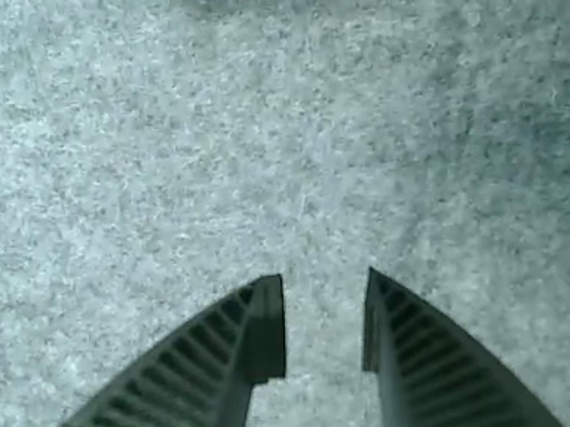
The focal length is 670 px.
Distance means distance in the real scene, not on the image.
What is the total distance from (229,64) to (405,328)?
10.0 cm

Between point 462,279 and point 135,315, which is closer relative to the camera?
point 462,279

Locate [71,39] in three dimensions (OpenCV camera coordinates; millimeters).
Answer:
(-62, -51, 197)

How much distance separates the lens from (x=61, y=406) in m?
0.226

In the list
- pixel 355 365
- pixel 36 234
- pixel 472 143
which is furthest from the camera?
pixel 36 234

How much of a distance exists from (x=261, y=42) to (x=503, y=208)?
0.257ft

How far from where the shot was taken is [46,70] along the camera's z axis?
0.202m

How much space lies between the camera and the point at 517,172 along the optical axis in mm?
168

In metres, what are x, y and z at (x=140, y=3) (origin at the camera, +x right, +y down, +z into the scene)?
(-0.041, -0.059, 0.189)

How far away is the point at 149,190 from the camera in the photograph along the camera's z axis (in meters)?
0.200

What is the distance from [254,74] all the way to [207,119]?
19mm

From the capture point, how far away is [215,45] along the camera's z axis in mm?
185

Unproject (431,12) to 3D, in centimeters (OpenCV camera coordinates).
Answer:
(3.7, -5.1, 16.6)

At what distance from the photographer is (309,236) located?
0.617ft

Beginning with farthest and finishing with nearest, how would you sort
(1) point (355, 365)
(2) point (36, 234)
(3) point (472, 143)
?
(2) point (36, 234) → (1) point (355, 365) → (3) point (472, 143)

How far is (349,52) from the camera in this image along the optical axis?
174 millimetres

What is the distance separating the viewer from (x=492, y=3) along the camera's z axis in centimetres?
16.1

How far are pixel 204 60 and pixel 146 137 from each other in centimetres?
2.9

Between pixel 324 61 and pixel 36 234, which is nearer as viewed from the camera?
pixel 324 61

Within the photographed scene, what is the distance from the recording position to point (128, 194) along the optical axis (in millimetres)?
202

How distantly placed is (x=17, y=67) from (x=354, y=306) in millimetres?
122

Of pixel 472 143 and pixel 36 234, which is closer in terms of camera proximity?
pixel 472 143

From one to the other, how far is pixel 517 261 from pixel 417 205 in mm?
29
